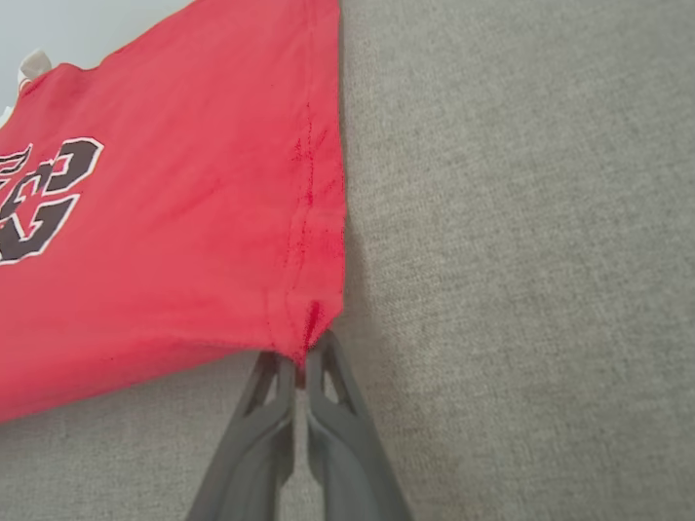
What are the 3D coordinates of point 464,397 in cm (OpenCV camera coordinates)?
(3.0, 3.5, 12.0)

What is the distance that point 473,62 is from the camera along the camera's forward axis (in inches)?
7.33

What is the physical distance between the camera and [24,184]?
0.907 ft

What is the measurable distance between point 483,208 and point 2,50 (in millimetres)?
661

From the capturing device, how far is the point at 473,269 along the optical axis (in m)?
0.138

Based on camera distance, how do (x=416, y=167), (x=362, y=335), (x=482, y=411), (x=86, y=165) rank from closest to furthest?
(x=482, y=411) → (x=362, y=335) → (x=416, y=167) → (x=86, y=165)

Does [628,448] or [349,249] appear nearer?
[628,448]

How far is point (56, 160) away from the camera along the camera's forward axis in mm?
277

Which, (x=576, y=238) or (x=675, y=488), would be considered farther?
(x=576, y=238)

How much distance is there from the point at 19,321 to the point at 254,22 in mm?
188

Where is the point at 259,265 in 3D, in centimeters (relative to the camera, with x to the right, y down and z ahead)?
(-2.9, 0.2, 16.0)

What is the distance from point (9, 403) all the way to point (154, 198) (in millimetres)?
100

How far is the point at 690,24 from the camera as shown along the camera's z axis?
0.159 m

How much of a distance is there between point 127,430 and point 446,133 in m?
0.149

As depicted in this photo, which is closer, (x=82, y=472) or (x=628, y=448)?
(x=628, y=448)

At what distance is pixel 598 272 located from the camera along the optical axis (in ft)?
0.408

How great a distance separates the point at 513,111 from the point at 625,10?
5.3 centimetres

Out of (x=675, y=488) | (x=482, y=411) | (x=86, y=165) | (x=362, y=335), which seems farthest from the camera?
(x=86, y=165)

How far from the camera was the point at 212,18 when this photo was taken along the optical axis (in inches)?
11.64

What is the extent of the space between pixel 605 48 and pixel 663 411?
0.393 ft

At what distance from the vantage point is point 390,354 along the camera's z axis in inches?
5.24

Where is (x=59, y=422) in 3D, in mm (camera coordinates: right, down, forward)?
(-110, 61, 168)

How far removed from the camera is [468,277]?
137mm
